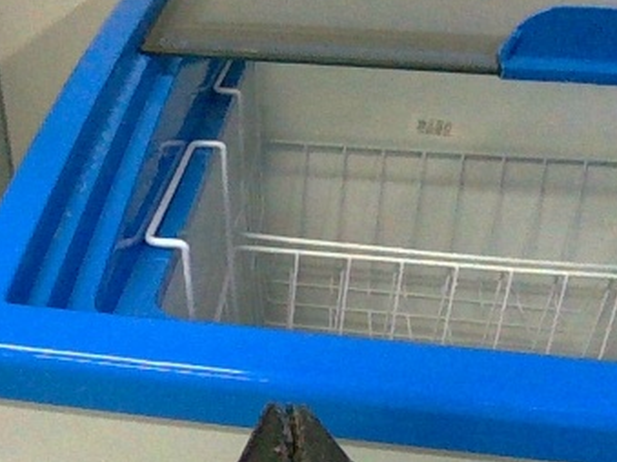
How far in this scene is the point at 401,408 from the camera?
229mm

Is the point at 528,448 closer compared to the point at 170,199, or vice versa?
the point at 528,448

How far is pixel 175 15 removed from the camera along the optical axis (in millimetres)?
461

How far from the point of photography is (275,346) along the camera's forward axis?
0.24 m

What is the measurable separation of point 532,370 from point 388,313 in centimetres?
45.3

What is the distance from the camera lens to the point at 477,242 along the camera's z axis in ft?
2.65

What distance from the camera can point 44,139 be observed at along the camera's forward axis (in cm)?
32.0

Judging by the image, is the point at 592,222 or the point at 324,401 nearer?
the point at 324,401

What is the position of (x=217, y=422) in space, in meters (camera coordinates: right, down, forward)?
(-0.030, 0.064, 0.237)

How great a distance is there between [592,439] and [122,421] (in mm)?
152

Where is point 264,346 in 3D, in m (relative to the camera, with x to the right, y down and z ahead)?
(-0.015, 0.038, 0.239)

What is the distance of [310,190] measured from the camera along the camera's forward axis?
2.561 ft

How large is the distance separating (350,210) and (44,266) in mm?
535

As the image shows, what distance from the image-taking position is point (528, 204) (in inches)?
30.85

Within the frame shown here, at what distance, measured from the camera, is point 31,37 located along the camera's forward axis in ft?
2.51

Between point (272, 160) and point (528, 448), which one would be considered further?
point (272, 160)

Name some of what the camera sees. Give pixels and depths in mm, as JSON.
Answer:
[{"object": "blue handle", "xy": [579, 44], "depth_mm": 404}]

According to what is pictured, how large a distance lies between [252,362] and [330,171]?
0.55m
